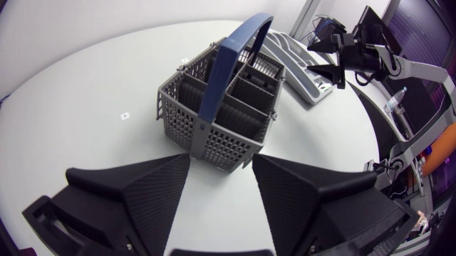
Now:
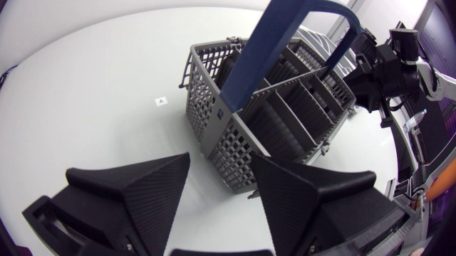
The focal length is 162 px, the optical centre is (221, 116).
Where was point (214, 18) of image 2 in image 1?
[173, 36]
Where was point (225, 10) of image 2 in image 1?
[185, 26]
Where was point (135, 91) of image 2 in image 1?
[108, 109]
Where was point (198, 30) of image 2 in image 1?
[158, 51]
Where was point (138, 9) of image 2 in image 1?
[108, 36]
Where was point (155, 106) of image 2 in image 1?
[122, 119]
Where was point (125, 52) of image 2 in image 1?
[98, 78]
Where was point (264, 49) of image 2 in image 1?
moved
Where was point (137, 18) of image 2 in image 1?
[107, 45]
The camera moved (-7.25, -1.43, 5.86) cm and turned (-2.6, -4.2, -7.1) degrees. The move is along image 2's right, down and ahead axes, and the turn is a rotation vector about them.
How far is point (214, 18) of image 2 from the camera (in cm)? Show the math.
Same point in image 1: (173, 36)
Lens distortion: too large to triangulate
Estimated depth: about 44.9 cm
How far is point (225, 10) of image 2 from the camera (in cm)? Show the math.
Same point in image 1: (185, 26)
Lens distortion: too large to triangulate
Estimated depth: about 51.5 cm
